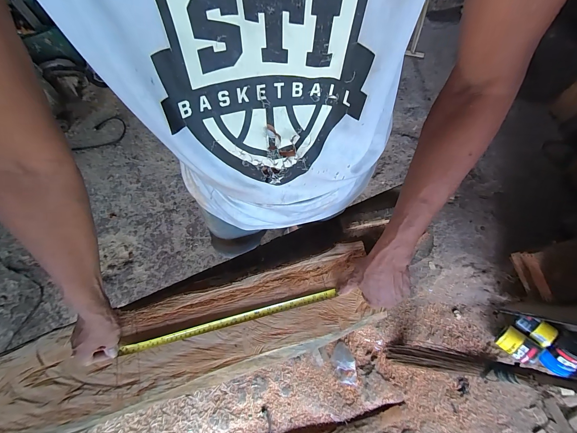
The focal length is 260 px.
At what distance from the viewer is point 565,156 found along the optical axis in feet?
4.367

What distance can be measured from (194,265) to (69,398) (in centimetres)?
80.6

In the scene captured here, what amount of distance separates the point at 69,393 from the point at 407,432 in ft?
3.885

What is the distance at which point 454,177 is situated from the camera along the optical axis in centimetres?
35.6

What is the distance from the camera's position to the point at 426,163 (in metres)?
0.365

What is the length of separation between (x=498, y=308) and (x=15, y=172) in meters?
1.626

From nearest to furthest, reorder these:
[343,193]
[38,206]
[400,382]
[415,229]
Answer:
[38,206]
[415,229]
[343,193]
[400,382]

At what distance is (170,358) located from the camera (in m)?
0.522

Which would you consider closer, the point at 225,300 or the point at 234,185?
the point at 234,185

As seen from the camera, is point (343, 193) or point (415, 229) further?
point (343, 193)

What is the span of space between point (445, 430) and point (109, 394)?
123.3cm

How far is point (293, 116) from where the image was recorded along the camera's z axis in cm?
27.2

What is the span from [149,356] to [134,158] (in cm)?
132.3

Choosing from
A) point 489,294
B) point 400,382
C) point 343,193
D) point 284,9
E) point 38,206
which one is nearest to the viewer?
point 284,9

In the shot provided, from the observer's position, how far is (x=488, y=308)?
1.212 m

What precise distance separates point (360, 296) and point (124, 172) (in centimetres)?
150.3

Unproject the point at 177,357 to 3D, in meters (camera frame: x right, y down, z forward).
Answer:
(-0.227, 0.287, 0.524)

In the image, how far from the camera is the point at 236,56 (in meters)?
0.219

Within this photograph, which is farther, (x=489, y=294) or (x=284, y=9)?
(x=489, y=294)

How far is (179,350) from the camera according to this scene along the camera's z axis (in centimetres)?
52.8

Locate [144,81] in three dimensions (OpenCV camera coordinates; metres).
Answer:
(-0.117, -0.110, 0.209)

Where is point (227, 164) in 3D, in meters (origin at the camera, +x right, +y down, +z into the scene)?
(-0.071, -0.061, 0.303)

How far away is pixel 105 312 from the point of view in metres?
0.449
